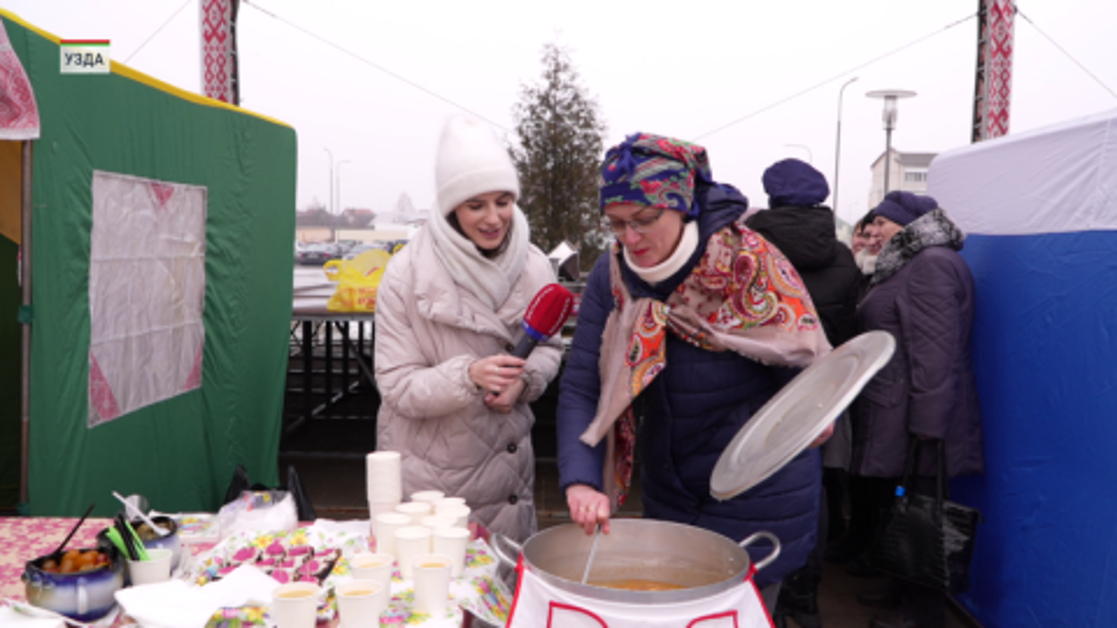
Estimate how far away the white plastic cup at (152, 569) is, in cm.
159.4
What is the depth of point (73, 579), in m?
1.460
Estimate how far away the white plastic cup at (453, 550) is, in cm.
169.9
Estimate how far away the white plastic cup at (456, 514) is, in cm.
184.1
